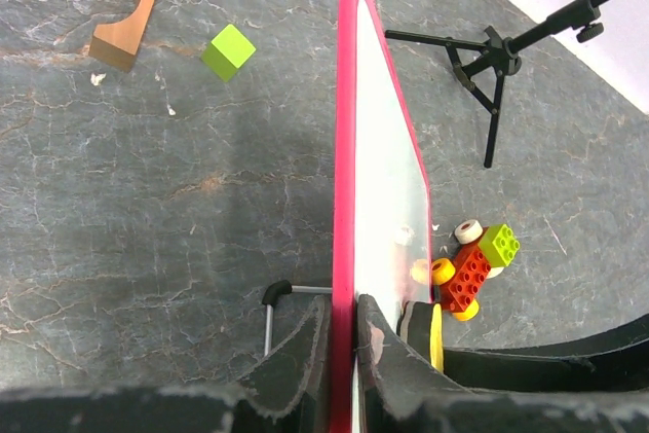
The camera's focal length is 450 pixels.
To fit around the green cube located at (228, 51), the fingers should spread 1.4 inches.
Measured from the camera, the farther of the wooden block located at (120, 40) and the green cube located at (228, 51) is the green cube.
